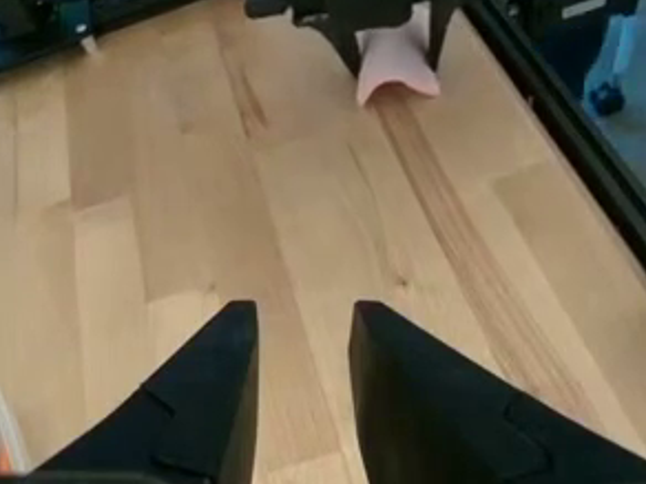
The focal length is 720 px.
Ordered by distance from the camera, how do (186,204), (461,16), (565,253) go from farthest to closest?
(461,16), (186,204), (565,253)

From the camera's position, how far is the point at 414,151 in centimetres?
50.4

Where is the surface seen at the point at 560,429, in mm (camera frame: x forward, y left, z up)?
(70, -22, -17)

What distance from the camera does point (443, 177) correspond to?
48.6cm

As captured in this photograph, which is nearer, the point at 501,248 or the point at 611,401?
the point at 611,401

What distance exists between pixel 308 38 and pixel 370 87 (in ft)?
0.309

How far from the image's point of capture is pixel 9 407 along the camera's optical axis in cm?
43.4

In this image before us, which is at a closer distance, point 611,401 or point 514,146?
point 611,401

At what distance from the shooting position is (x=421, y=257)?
17.83 inches

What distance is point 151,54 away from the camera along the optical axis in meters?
0.616

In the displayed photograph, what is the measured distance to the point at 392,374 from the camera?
0.085 metres

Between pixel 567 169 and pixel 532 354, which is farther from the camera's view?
pixel 567 169

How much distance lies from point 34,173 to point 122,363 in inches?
8.06

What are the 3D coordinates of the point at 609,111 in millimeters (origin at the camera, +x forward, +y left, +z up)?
(1526, -575, 267)

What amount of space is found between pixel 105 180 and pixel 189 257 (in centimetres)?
11.1

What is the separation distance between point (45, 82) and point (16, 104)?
33 millimetres

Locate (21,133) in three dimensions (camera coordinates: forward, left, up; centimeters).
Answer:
(58.7, 26.0, 9.3)

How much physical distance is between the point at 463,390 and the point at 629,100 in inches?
63.46

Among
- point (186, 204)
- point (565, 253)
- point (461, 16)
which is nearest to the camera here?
point (565, 253)

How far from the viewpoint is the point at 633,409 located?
1.255ft

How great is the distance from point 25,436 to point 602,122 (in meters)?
1.369

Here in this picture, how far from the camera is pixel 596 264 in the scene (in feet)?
1.423

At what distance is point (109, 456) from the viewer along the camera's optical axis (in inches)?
2.41
